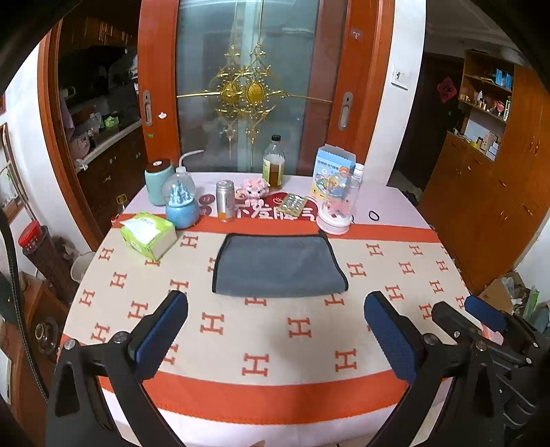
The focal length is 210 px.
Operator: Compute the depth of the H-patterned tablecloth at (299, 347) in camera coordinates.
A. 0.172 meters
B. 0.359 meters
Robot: B
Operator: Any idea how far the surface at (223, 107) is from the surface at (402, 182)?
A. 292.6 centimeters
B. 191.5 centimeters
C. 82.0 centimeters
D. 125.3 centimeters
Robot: A
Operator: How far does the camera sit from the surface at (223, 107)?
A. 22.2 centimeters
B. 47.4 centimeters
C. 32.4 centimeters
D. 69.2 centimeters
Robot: D
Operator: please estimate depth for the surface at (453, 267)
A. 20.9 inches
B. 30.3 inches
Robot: A
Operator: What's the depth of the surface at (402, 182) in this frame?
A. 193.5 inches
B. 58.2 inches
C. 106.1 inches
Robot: C
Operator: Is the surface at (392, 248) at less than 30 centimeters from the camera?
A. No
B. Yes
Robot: A
